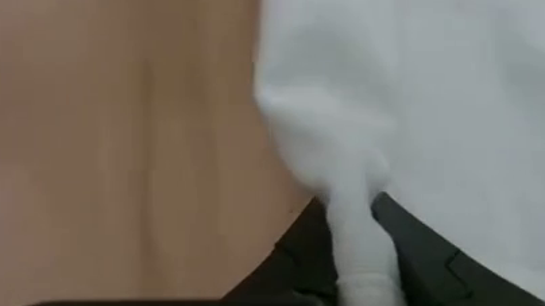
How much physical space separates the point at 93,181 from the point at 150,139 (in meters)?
0.025

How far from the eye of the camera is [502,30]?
6.28 inches

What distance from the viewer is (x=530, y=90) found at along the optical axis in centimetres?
15.0

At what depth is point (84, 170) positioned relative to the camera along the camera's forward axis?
16.8 centimetres

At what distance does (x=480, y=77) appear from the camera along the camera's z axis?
155 millimetres

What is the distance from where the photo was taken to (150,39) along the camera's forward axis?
18.8 centimetres

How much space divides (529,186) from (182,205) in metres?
0.119

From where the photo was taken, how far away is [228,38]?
0.183 meters

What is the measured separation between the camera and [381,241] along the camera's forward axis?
0.082 metres

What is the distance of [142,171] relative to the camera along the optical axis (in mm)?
165

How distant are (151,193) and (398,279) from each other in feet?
0.352

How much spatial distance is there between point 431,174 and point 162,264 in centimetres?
9.4

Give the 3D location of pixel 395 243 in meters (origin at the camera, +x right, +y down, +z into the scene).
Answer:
(0.022, 0.016, 0.077)

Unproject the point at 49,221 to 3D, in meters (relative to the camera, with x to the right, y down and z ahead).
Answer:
(-0.077, 0.024, 0.162)

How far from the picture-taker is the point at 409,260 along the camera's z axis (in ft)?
0.229

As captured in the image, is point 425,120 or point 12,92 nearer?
point 425,120

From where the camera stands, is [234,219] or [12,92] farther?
[12,92]

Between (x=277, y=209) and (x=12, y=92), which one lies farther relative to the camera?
(x=12, y=92)

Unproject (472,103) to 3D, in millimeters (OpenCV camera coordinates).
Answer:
(73, -18, 151)

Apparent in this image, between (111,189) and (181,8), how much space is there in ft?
0.272

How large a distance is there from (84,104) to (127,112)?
0.73 inches
